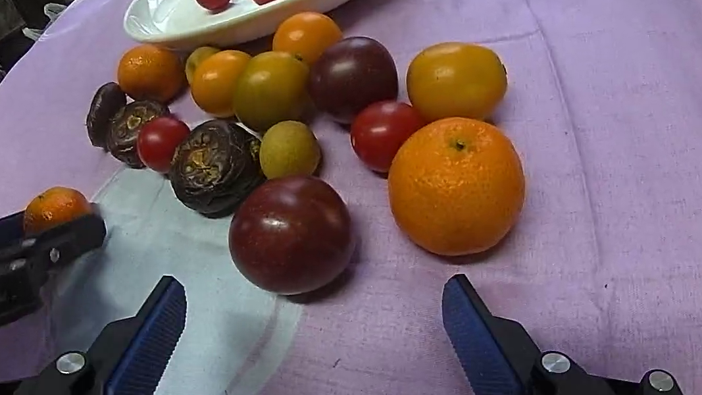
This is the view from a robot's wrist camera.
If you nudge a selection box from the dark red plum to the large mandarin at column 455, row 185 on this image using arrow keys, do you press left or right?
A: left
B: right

B

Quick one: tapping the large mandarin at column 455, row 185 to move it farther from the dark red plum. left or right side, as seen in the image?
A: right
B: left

B

